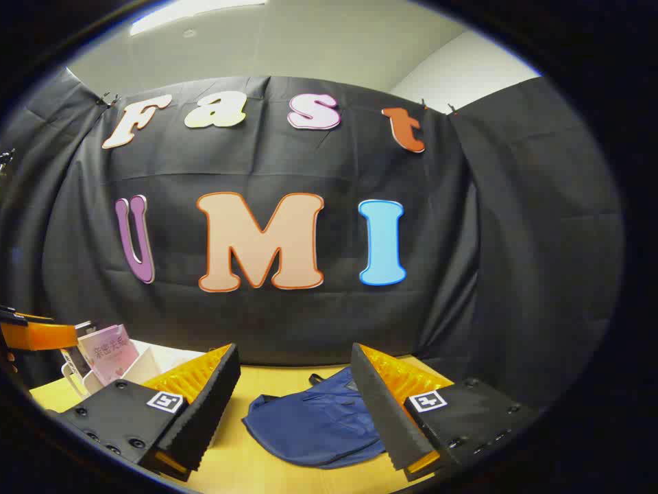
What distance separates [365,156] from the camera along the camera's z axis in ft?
2.405

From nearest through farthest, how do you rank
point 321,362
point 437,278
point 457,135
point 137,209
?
point 137,209 → point 321,362 → point 437,278 → point 457,135

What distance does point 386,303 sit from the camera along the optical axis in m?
0.720

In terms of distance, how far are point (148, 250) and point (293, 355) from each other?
60.9 cm

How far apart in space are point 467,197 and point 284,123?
2.825 feet

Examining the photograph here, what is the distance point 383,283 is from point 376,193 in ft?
1.151

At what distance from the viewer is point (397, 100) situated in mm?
832

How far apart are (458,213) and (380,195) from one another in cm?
40.7

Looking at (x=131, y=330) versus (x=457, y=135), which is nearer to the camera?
(x=131, y=330)

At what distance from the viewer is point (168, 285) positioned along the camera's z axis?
0.541m

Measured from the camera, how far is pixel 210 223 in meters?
0.558

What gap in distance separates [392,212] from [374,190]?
0.349 feet

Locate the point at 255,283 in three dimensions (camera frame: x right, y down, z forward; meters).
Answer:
(-0.211, 0.118, 0.605)

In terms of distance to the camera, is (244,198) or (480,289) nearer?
(244,198)

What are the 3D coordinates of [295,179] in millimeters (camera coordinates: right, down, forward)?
(-97, -235, 642)

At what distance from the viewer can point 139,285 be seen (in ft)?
1.676

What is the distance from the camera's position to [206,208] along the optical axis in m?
0.553

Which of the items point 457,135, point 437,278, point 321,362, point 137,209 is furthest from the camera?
point 457,135

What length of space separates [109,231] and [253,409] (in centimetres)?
73.4

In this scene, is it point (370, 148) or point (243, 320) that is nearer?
point (243, 320)

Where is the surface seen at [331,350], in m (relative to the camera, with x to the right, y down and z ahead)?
(0.018, 0.393, 0.673)

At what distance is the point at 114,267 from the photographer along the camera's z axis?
45.2cm

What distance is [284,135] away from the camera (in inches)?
25.28
